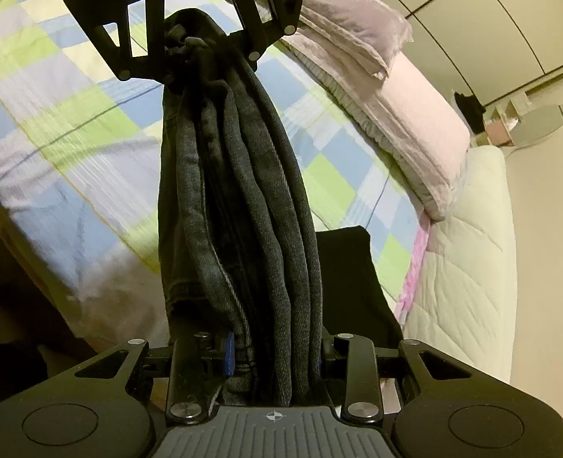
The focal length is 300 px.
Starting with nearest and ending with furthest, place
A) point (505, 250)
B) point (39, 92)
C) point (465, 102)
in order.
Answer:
point (39, 92) < point (505, 250) < point (465, 102)

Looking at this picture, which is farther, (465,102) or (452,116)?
(465,102)

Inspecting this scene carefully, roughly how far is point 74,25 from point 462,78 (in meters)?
2.266

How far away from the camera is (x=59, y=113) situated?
0.362m

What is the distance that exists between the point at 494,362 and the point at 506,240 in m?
0.449

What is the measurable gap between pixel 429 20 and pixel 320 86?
1.540 meters

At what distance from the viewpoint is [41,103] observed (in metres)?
0.343

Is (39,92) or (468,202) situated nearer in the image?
(39,92)

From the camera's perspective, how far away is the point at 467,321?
22.67 inches

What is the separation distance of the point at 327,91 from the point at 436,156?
401mm

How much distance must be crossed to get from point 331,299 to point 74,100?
0.569 m

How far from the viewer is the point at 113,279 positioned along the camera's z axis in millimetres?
348

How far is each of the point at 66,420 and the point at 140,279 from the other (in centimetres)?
36.3

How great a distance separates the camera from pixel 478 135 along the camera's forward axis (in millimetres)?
1480

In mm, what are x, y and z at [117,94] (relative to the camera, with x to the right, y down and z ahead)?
(-288, -246, 440)

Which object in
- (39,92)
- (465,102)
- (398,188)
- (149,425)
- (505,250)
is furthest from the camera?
(465,102)

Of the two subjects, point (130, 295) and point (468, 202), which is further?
point (468, 202)

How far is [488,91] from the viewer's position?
1627mm

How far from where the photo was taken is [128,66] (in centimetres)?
15.2

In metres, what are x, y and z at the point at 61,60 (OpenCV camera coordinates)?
(-0.403, -0.326, 0.381)

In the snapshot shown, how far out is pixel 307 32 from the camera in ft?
2.592

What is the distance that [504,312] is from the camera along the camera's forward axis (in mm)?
567

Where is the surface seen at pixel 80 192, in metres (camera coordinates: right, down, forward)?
(-0.286, -0.057, 0.357)
